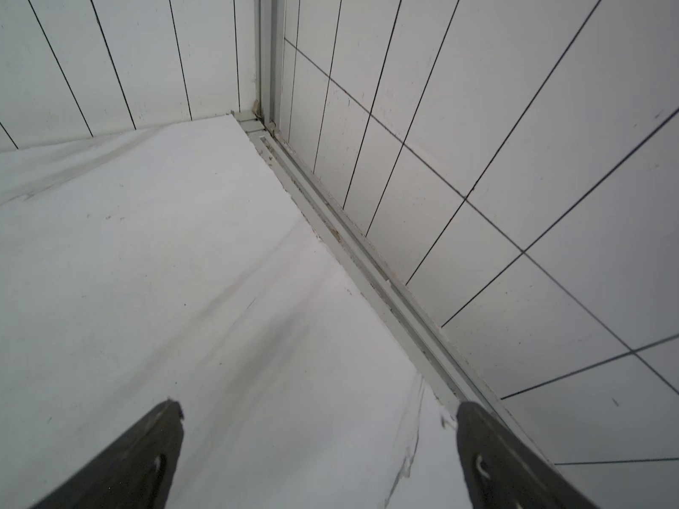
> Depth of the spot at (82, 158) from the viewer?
312 millimeters
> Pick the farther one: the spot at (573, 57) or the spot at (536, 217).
the spot at (536, 217)
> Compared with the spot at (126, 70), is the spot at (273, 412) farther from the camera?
no
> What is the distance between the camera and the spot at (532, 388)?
265 millimeters
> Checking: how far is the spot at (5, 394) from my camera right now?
173 millimeters
